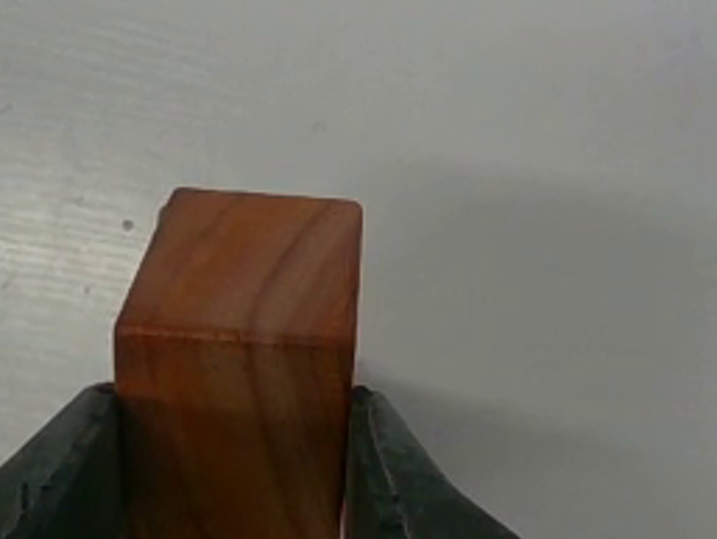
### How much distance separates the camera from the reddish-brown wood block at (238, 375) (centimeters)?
About 13.5 cm.

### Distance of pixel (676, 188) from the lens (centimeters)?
About 33.2 cm.

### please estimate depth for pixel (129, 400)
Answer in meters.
About 0.137 m.

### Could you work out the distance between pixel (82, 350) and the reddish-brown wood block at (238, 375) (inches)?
About 7.6 in.

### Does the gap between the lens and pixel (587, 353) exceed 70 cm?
No.

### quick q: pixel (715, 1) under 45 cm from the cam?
Yes.

